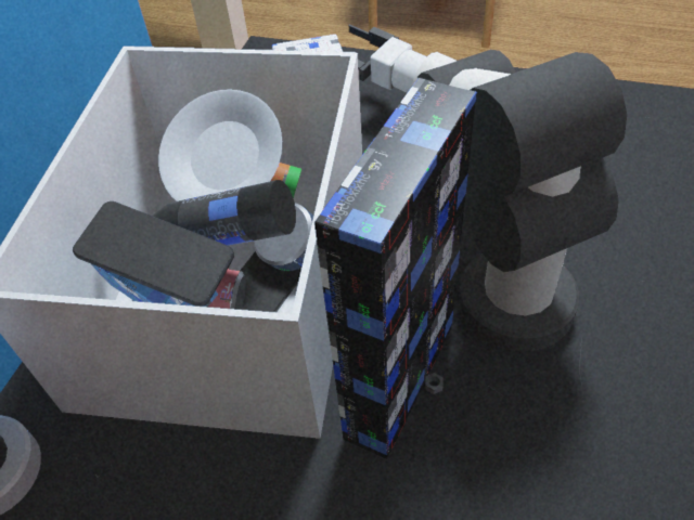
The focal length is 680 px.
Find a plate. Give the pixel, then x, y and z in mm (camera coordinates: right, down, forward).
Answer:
(219, 145), at (-158, -142, 843)

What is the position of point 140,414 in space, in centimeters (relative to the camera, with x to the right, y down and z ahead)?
(-22.9, 17.1, 75.5)

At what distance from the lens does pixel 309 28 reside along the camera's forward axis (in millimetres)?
2411

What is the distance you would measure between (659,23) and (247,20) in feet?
4.70

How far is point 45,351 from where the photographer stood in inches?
26.52

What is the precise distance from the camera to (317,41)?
94.4 cm

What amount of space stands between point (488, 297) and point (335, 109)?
1.027 feet

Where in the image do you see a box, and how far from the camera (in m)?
(395, 260), 0.504 m

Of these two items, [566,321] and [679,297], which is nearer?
[566,321]

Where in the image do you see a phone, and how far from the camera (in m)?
(154, 252), 0.691 m

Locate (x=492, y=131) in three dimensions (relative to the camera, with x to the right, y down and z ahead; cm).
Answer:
(13.3, -11.7, 62.2)

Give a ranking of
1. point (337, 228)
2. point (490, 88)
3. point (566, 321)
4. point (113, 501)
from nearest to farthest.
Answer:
point (337, 228) < point (490, 88) < point (113, 501) < point (566, 321)

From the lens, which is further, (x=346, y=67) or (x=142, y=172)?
(x=142, y=172)

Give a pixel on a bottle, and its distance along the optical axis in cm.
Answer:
[236, 213], 71.8 cm

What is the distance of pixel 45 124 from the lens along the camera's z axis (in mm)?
1125

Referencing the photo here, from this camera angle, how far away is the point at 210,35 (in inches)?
86.64

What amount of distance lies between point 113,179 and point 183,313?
0.34 meters

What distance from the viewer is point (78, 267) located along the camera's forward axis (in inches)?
30.73

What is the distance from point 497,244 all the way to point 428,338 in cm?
12.1

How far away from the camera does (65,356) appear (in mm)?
677

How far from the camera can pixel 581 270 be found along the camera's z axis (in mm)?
870
